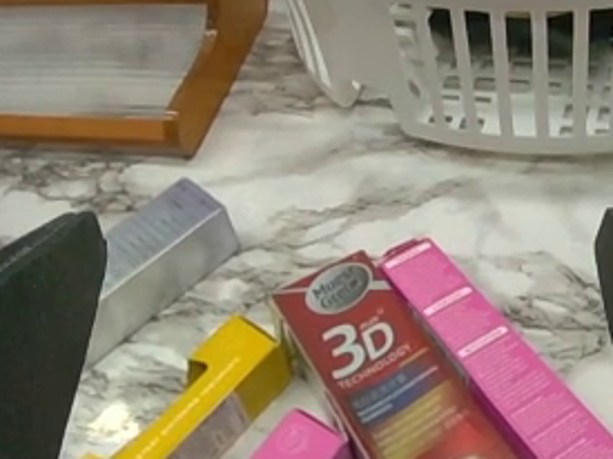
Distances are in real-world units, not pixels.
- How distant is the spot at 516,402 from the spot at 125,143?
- 33.4 cm
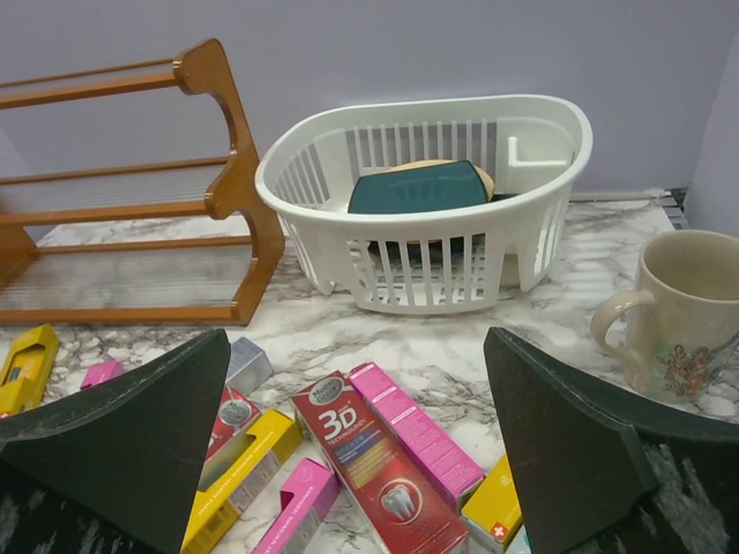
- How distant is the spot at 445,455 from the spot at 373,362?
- 12.3 cm
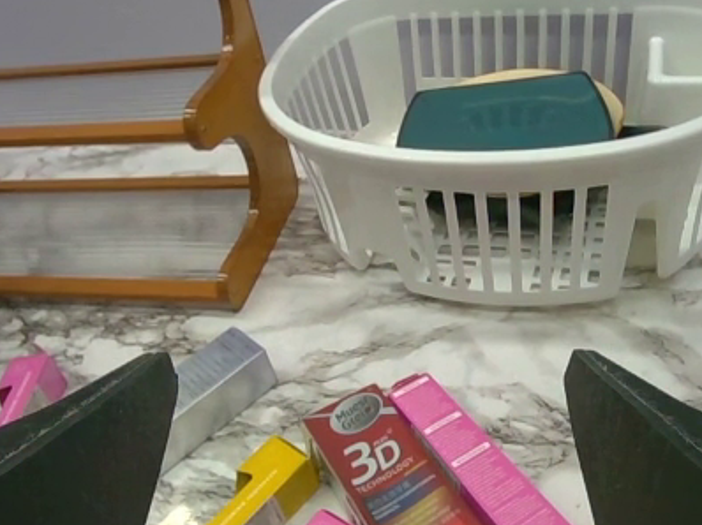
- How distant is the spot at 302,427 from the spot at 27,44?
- 70.1 cm
